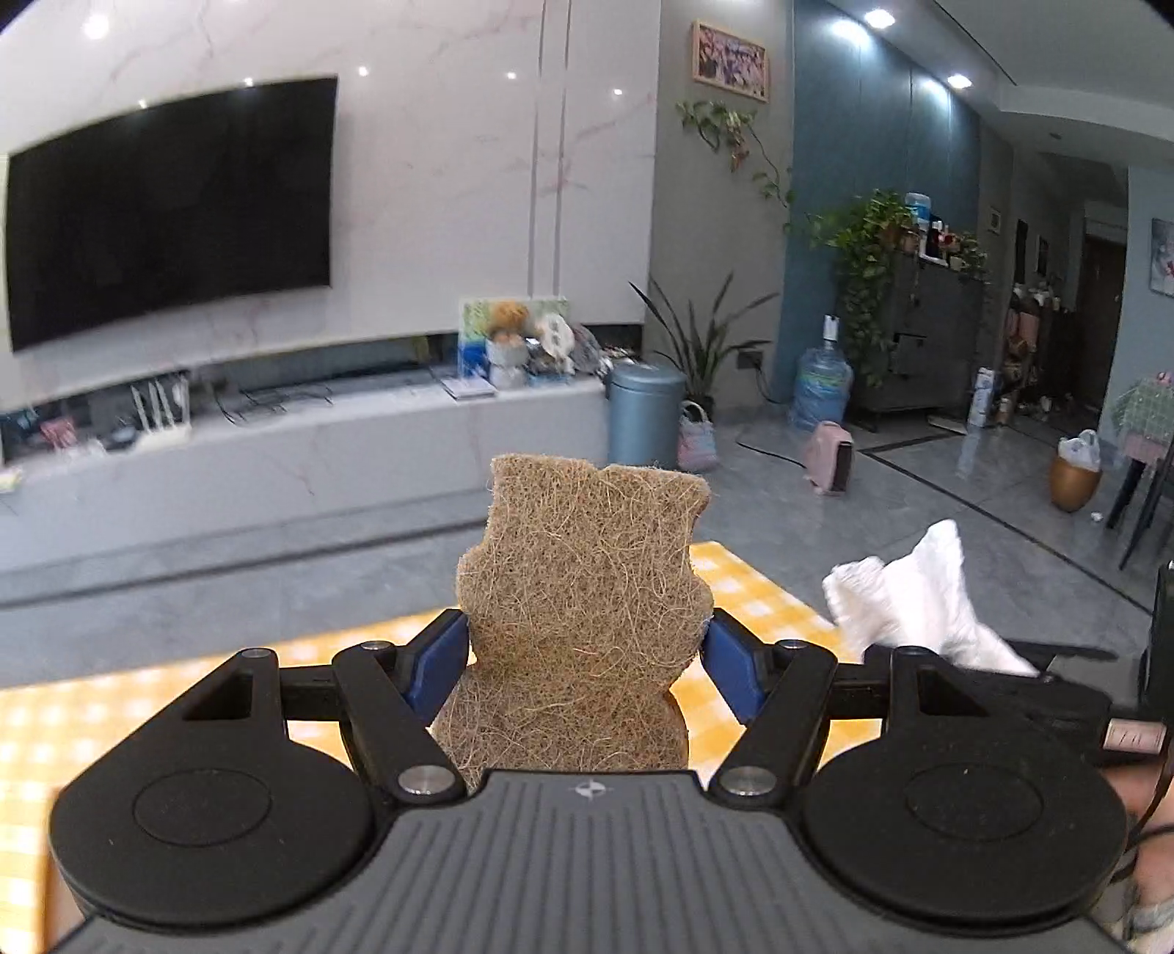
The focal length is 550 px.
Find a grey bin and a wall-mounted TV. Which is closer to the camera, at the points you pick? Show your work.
Grey bin: at (646, 395), depth ≈ 173.0 cm
Wall-mounted TV: at (193, 200), depth ≈ 113.8 cm
Compare the depths: 113.8 < 173.0
Closer to the camera: wall-mounted TV
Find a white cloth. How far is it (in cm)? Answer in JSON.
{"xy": [915, 601], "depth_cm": 24.8}
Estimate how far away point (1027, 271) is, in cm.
360.7
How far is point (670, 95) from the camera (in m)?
1.79
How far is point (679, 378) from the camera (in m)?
1.74
